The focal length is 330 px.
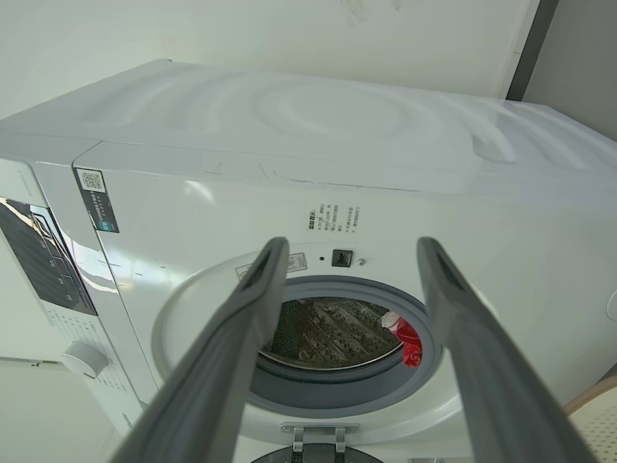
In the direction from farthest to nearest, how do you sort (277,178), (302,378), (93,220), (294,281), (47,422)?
(47,422)
(302,378)
(294,281)
(93,220)
(277,178)

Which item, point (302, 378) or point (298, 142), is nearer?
point (298, 142)

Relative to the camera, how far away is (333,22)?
743 mm

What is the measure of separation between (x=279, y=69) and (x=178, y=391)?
86.4 centimetres

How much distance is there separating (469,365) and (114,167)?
0.317m

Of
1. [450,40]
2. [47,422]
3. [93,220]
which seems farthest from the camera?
[47,422]

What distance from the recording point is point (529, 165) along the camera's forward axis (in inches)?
14.76

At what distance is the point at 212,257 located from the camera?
0.351m

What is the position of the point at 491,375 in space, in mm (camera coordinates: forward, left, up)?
(64, -38, -30)

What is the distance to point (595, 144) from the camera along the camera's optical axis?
0.493 meters

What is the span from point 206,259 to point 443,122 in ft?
1.350

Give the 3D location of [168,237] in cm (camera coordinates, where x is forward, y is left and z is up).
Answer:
(33.8, 13.6, -0.5)

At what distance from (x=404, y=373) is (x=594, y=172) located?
0.413 meters

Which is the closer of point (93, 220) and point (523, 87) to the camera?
point (93, 220)

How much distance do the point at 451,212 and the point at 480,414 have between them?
268mm

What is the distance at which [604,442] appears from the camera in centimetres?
43.9

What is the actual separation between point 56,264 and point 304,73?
66.3 cm

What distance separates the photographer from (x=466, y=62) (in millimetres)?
759

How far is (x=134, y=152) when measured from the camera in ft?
1.055

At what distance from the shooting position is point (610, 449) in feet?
1.453

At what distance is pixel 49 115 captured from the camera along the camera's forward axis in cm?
38.2

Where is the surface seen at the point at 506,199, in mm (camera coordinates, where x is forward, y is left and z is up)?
(297, -192, 31)

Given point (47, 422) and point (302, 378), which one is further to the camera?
point (47, 422)
